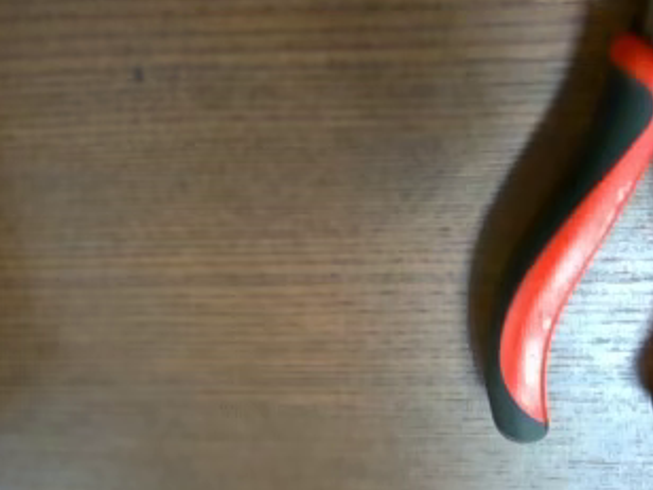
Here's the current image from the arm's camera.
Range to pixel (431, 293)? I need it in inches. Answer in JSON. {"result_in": 5.6}
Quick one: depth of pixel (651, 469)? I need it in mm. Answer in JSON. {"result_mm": 162}
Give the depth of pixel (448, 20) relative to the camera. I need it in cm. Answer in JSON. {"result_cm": 11.5}
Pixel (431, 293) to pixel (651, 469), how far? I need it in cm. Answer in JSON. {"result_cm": 7.4}
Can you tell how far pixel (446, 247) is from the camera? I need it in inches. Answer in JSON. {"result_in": 5.3}
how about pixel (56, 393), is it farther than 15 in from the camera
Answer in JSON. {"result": false}
